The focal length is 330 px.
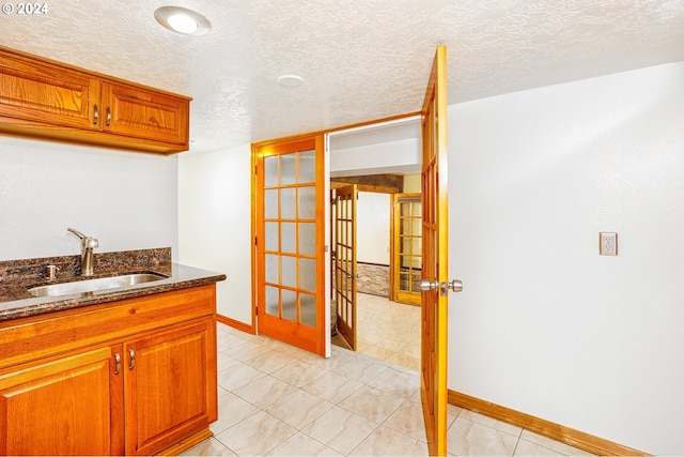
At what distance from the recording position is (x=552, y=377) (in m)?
1.96

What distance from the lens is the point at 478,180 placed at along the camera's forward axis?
2.20 m

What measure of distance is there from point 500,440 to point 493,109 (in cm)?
200

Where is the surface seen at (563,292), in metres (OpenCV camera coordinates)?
(1.29, 0.37, 1.93)

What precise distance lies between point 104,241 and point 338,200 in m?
2.17

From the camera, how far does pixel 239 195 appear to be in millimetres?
3701

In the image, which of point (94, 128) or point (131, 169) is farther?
point (131, 169)

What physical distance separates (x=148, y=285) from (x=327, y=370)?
65.5 inches

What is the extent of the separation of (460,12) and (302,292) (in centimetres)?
254

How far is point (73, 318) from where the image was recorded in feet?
4.72

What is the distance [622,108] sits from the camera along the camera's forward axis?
5.79ft

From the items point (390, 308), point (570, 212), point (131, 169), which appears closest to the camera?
point (570, 212)

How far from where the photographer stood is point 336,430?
2025mm

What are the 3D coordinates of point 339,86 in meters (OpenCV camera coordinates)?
(-0.02, -0.84, 1.97)

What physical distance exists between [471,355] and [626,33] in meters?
1.90

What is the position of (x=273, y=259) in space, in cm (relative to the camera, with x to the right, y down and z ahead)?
(-72, 32, 348)

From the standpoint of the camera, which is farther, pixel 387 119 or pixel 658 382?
pixel 387 119

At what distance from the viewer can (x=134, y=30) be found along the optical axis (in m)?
1.38

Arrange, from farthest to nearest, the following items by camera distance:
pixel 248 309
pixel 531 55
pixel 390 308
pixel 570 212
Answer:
pixel 390 308 → pixel 248 309 → pixel 570 212 → pixel 531 55

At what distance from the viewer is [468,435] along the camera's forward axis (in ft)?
6.51

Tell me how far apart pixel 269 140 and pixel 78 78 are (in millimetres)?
1763

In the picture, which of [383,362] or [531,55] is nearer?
[531,55]

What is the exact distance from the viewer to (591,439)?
185 centimetres
